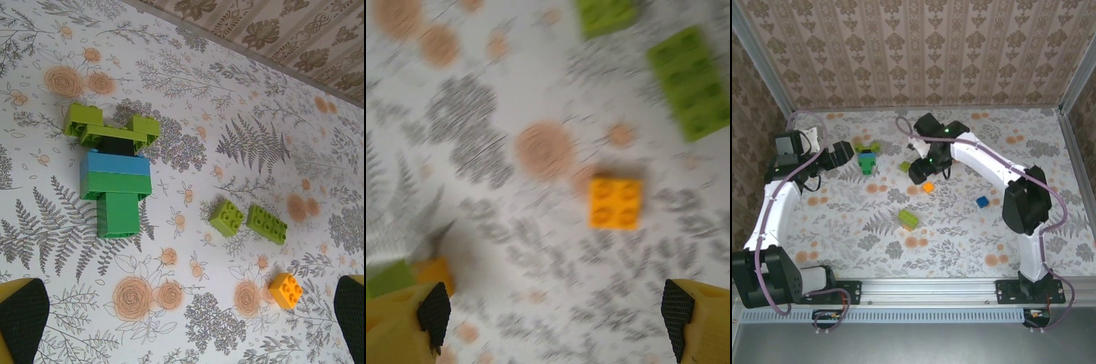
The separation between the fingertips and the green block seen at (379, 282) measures 5.1 inches.
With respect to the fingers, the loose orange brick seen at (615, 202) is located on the right.
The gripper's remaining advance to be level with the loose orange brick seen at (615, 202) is 3.7 inches.
